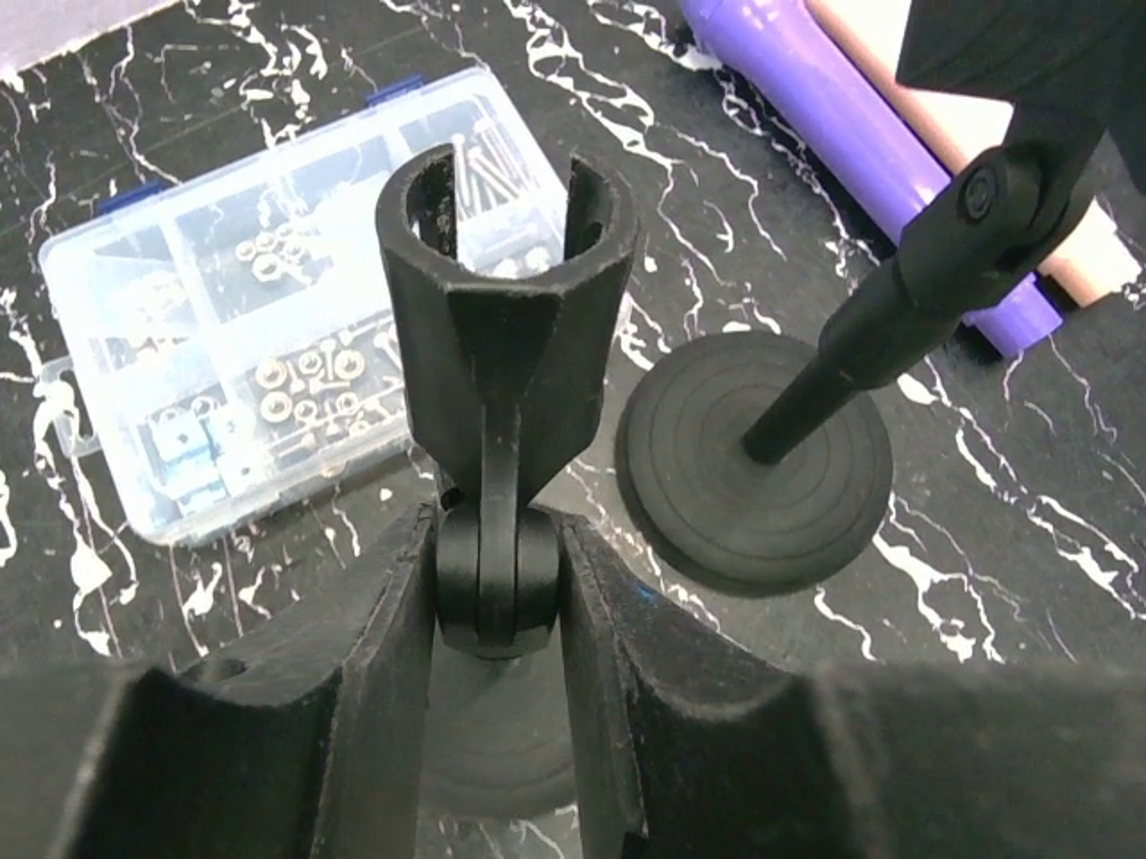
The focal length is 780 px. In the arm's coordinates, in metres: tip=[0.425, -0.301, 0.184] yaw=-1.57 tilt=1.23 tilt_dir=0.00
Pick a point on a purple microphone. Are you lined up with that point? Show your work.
Purple microphone: at (767, 40)
Spot straight below the gripper: (496, 528)
Offset right in the picture: about 0.119 m
Offset up in the picture: about 0.251 m
Picture right, in the arm's axes = (cos(yaw), sin(yaw)) = (cos(-1.57), sin(-1.57)) = (0.001, -1.000)
Picture up, in the arm's axes = (-sin(yaw), cos(yaw)) = (1.000, 0.001)
Move = offset right * picture right + offset up * picture up = 0.119 * (0.001, -1.000) + 0.251 * (1.000, 0.001) = (0.251, -0.119) m
Target = tip + move = (0.425, -0.301) + (0.251, -0.119) = (0.676, -0.420) m
Distance to move = sqrt(0.251^2 + (-0.119)^2) = 0.278 m
Lined up (within 0.02 m)? 0.278 >= 0.02, so no
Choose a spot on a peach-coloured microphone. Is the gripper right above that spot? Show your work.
Peach-coloured microphone: at (957, 124)
Spot straight below the gripper: (496, 528)
Offset right in the picture: about 0.202 m
Offset up in the picture: about 0.212 m
Picture right, in the arm's axes = (cos(yaw), sin(yaw)) = (cos(-1.57), sin(-1.57)) = (0.001, -1.000)
Picture up, in the arm's axes = (-sin(yaw), cos(yaw)) = (1.000, 0.001)
Move = offset right * picture right + offset up * picture up = 0.202 * (0.001, -1.000) + 0.212 * (1.000, 0.001) = (0.212, -0.202) m
Target = tip + move = (0.425, -0.301) + (0.212, -0.202) = (0.637, -0.503) m
Distance to move = sqrt(0.212^2 + (-0.202)^2) = 0.293 m
Lined up (within 0.02 m)? 0.293 >= 0.02, so no
